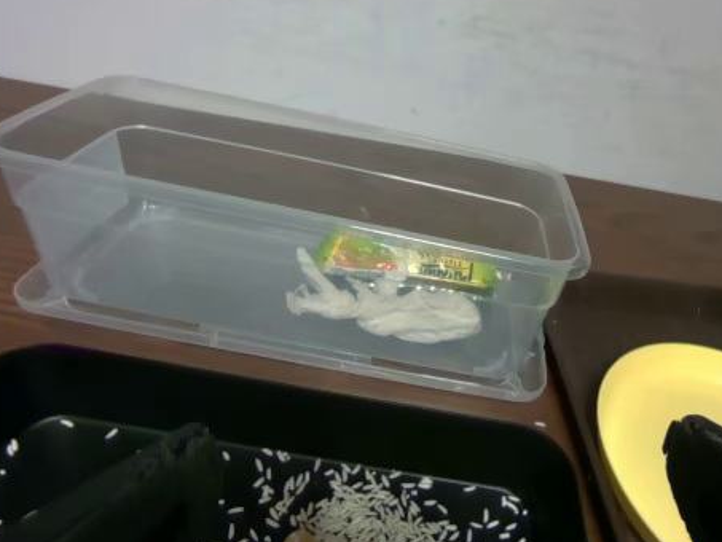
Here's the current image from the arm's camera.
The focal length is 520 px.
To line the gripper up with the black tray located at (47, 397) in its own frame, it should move 183 mm to the left and 89 mm down.
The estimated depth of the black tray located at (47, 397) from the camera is 239 mm.
